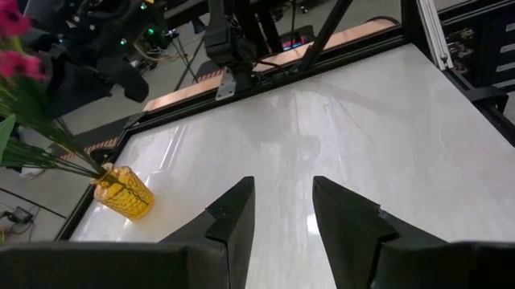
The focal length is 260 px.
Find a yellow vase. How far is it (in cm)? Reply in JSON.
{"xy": [122, 192], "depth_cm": 44.2}
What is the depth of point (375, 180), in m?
0.344
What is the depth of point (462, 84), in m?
0.407
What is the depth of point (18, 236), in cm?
229.7
